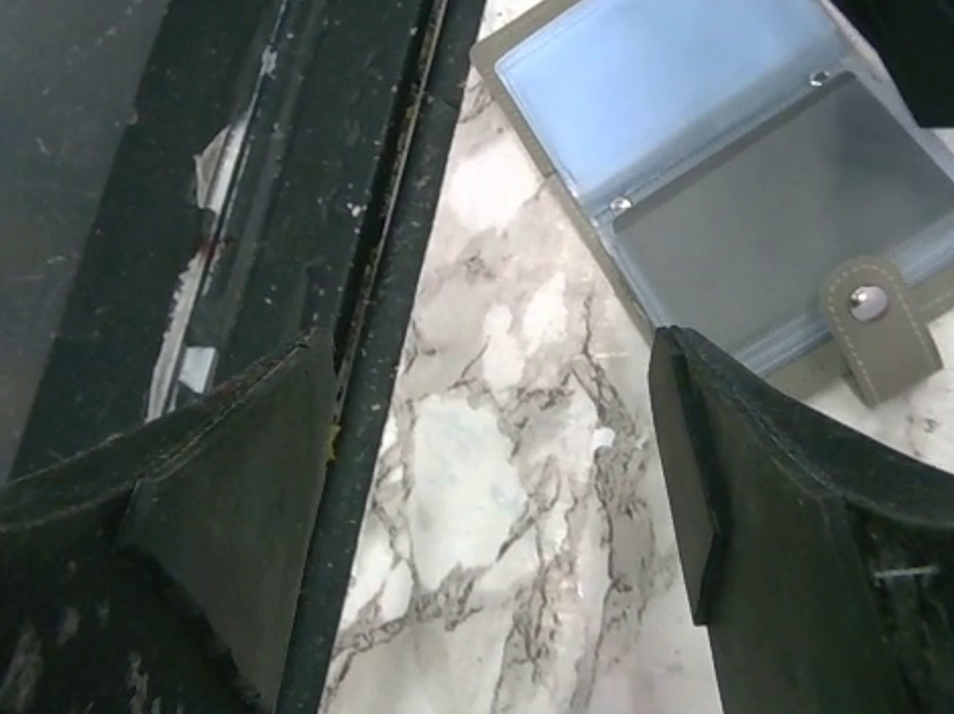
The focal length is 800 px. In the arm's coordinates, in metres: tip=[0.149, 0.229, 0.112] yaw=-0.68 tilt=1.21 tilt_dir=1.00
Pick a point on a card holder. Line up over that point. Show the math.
Card holder: pixel (731, 157)
Where the gripper would land: (604, 413)
Error right in the picture ≈ 0.045 m
Error up in the picture ≈ 0.073 m
Picture right, in the arm's axes = (cos(yaw), sin(yaw)) = (cos(-0.68), sin(-0.68)) = (0.778, -0.629)
Picture up, in the arm's axes = (-sin(yaw), cos(yaw)) = (0.629, 0.778)
Move = error right * picture right + error up * picture up = 0.045 * (0.778, -0.629) + 0.073 * (0.629, 0.778) = (0.081, 0.028) m
Goal = tip + move = (0.149, 0.229) + (0.081, 0.028) = (0.230, 0.257) m
Distance to move = sqrt(0.081^2 + 0.028^2) = 0.086 m
Lined up to begin with (within 0.02 m)? 0.086 >= 0.02, so no
